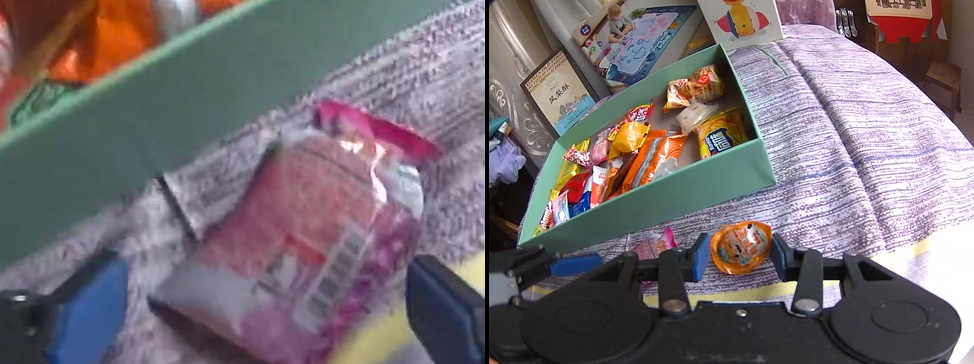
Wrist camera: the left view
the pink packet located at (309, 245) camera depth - 6.9 in.
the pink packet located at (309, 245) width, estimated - 1.9 in.
